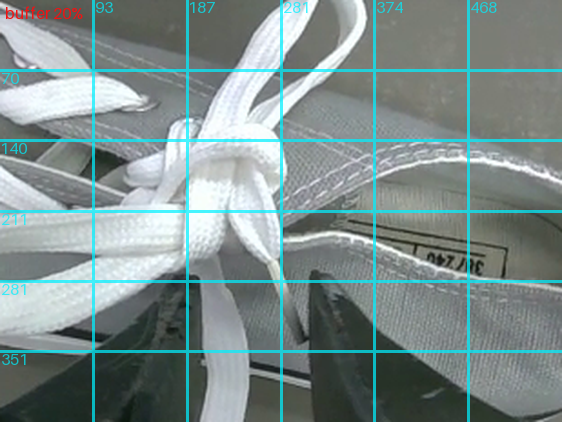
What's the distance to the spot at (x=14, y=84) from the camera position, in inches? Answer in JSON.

{"result_in": 6.5}

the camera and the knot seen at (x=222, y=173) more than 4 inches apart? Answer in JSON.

{"result": true}

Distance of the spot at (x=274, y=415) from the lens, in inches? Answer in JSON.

{"result_in": 8.0}

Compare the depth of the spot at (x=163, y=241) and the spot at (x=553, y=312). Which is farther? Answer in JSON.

{"result": "spot at (x=553, y=312)"}

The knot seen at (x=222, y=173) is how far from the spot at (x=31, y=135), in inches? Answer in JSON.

{"result_in": 2.3}

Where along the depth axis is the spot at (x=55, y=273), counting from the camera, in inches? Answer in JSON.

{"result_in": 5.3}

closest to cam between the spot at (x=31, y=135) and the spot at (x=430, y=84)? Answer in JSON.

{"result": "spot at (x=31, y=135)"}

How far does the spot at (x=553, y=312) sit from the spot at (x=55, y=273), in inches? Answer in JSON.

{"result_in": 4.1}

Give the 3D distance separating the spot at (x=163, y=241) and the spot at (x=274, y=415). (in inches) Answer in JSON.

{"result_in": 3.4}

